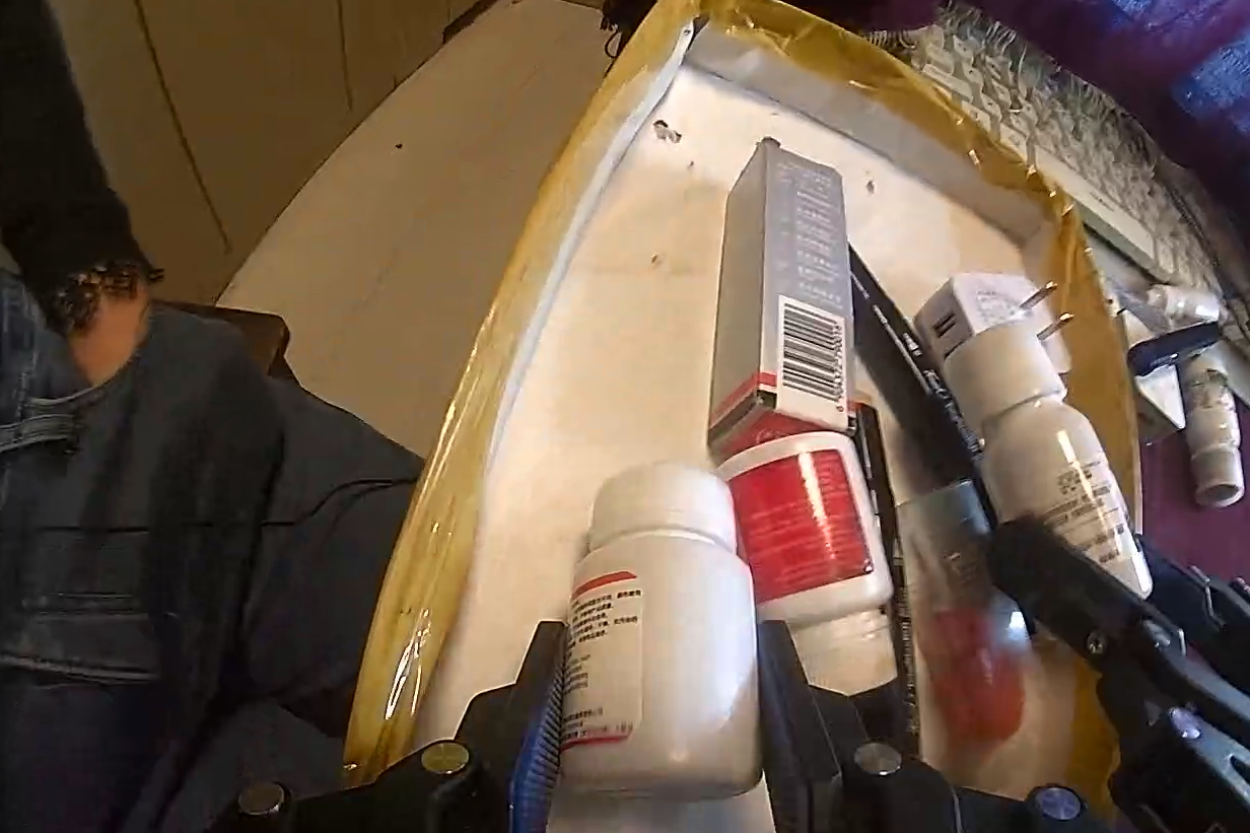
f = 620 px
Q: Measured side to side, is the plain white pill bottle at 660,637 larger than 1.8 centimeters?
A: yes
